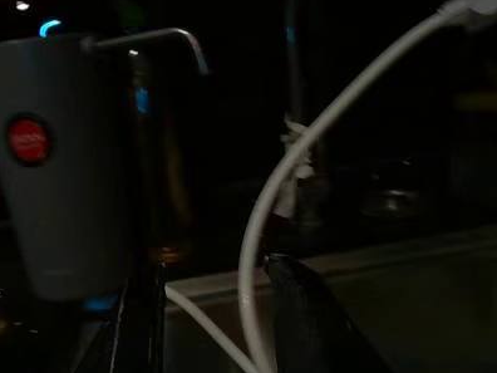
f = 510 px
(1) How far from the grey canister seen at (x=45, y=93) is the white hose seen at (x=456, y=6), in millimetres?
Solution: About 333 mm
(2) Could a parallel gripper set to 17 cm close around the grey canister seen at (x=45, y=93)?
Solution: Yes
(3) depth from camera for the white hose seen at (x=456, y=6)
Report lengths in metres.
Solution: About 0.387 m
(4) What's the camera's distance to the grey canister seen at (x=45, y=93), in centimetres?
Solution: About 42.8 cm
